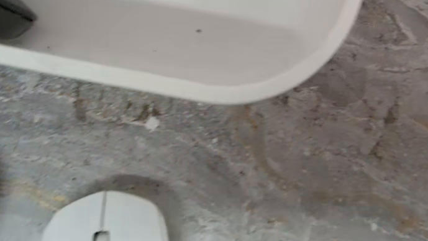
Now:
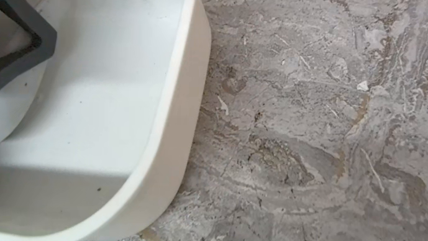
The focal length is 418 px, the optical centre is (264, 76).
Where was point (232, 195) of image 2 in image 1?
hidden
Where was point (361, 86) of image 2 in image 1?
out of view
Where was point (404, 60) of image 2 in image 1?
out of view
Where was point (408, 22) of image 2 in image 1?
out of view
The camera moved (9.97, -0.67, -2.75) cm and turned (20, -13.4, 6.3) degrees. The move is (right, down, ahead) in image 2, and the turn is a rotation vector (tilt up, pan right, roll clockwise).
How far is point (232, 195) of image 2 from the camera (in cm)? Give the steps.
Match in image 1: hidden, so can't triangulate
Estimated depth ≈ 22.3 cm
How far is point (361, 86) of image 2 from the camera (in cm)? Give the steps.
Match in image 1: out of view, so can't triangulate
Estimated depth ≈ 23.4 cm
